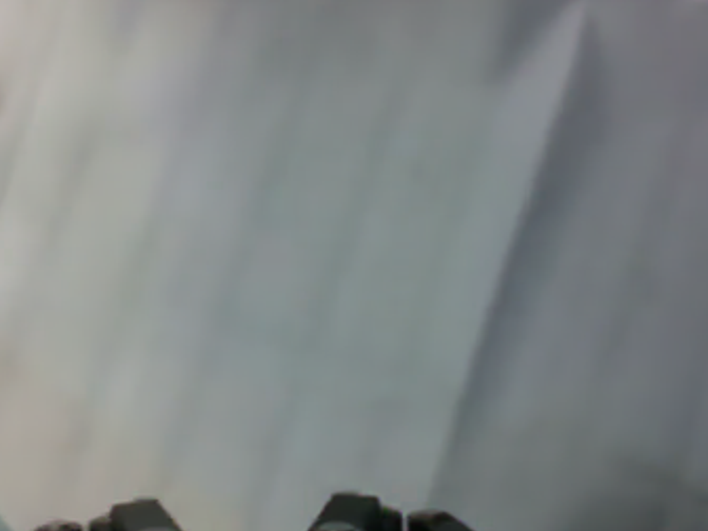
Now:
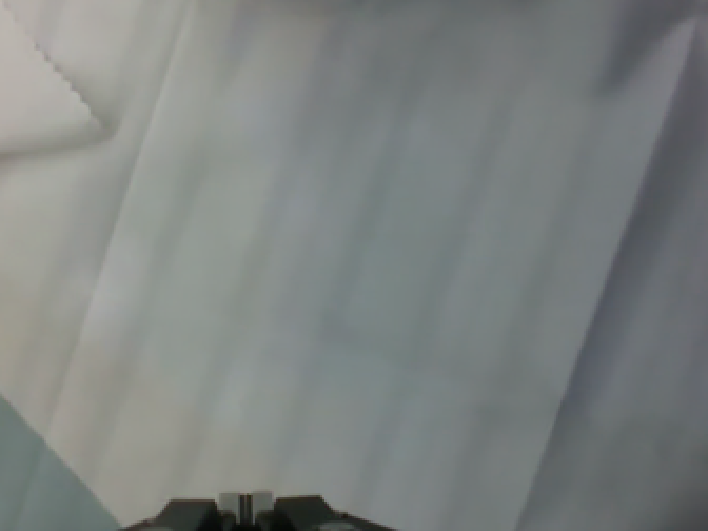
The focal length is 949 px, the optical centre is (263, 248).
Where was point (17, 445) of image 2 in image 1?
out of view
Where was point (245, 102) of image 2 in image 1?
[132, 78]
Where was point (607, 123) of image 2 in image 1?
[502, 103]
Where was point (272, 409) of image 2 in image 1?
[157, 394]
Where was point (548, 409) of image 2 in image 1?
[443, 398]
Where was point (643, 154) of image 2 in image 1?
[540, 136]
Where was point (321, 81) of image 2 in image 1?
[210, 57]
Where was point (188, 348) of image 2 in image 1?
[71, 330]
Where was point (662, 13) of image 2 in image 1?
out of view
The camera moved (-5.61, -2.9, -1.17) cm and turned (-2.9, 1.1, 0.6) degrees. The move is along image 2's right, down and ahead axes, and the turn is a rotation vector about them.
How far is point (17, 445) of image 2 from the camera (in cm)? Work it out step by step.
In image 1: out of view, so can't triangulate
Depth ≈ 41.5 cm
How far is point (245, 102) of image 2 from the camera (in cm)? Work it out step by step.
In image 1: (132, 78)
Lens distortion: small
Corrected for the turn = (132, 78) rotated by (2.9, -1.1, -0.6) degrees = (110, 29)
Disparity in x = 110 - 245 = -135 px
Pixels from centre = 110 - 263 = -153 px
Depth = (focal length · move right - pixels from centre · move ahead) / disparity = (949 · (-5.61) - (-153) · (-1.17)) / (-135) = (-5323.89 - 179.01) / (-135) = -5502.9 / (-135) = 40.8 cm
